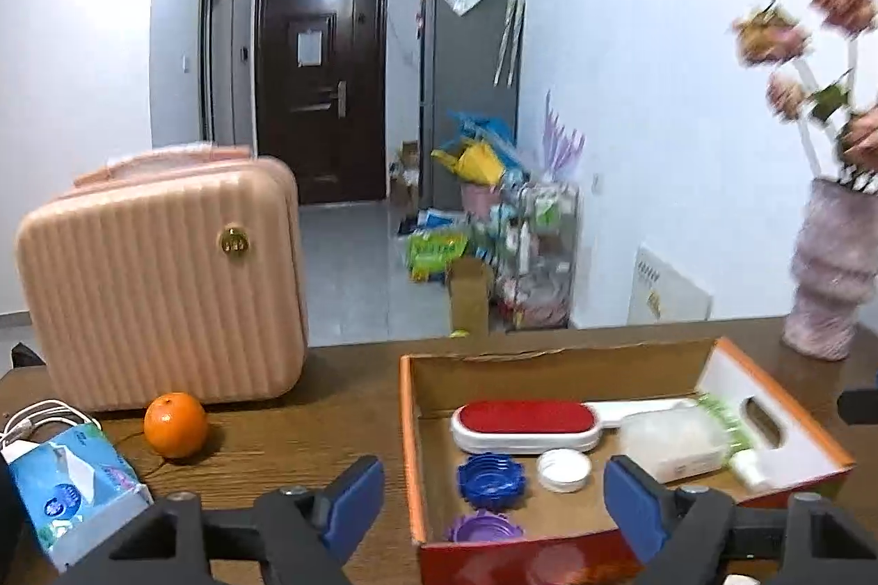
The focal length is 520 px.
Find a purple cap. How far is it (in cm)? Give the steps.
Position in the image: (485, 527)
Endpoints: (452, 527), (518, 525)
Span in the image = √((518 − 452)² + (527 − 525)²) = 66 px
Actual span ≈ 4.5 cm
Distance = focal length × actual span / span in the image = 520 × 4.5 / 66 = 35.5 cm
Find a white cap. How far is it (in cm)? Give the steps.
Position in the image: (563, 469)
Endpoints: (537, 471), (591, 471)
Span in the image = 591 − 537 = 54 px
Actual span ≈ 4.5 cm
Distance = focal length × actual span / span in the image = 520 × 4.5 / 54 = 43.3 cm
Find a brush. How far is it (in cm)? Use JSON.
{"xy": [524, 426], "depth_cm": 44.4}
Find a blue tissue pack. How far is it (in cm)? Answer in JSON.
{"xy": [74, 485], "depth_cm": 28.3}
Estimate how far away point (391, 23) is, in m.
3.922
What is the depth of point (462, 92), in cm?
276.9
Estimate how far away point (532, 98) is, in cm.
257.1
